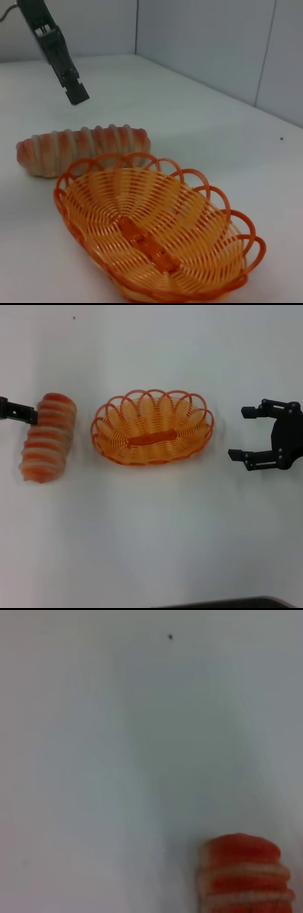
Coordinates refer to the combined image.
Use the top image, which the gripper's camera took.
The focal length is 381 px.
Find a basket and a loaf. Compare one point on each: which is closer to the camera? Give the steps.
Basket: pixel (153, 234), depth ~ 30.9 cm
Loaf: pixel (80, 148), depth ~ 39.3 cm
Compare the depths: 30.9 < 39.3
Closer to the camera: basket
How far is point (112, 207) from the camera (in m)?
0.331
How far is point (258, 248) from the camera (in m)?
0.309
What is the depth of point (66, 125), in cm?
52.4
